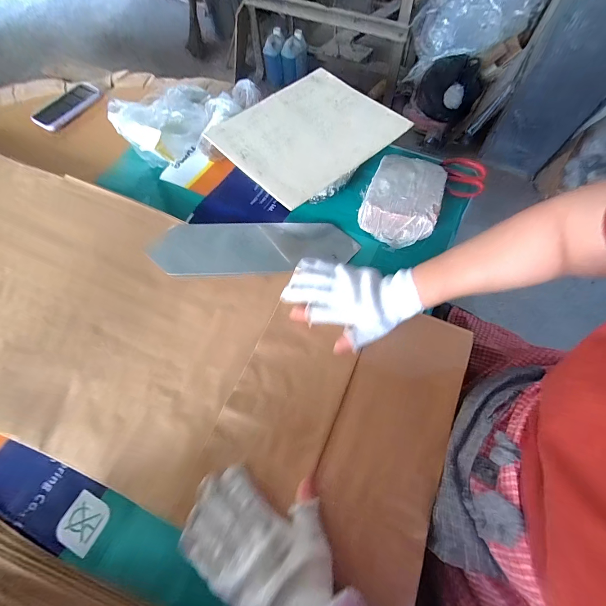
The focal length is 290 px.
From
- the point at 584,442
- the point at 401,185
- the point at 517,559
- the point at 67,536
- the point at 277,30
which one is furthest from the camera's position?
the point at 277,30

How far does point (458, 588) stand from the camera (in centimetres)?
31.7

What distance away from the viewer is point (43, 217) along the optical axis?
0.510 m

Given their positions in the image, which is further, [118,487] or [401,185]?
[401,185]

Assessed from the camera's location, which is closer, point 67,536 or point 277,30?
point 67,536

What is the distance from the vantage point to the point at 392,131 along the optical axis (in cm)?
50.2

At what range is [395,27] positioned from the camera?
135.1 cm

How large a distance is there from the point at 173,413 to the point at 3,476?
21.5cm

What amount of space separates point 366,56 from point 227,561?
2.412 m

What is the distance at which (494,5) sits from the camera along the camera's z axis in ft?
4.213

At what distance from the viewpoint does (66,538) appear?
1.125ft

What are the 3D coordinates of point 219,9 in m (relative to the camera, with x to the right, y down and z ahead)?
(-0.574, -2.050, 2.101)

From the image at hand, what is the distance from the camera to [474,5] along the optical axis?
4.254ft

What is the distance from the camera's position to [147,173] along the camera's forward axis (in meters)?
0.612

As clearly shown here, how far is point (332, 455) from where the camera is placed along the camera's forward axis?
35.4cm

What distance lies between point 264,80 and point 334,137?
1.880 m

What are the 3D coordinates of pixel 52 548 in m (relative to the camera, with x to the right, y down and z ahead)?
(-0.277, 0.273, 0.336)

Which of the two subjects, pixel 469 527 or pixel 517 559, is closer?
pixel 517 559

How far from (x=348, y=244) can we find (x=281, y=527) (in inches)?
15.58

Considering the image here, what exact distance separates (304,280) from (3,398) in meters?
0.412

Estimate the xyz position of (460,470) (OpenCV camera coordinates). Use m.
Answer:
(0.173, 0.184, 0.315)

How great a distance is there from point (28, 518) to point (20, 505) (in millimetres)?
19

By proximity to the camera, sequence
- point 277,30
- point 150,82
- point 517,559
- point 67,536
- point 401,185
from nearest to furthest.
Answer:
point 517,559, point 67,536, point 401,185, point 150,82, point 277,30
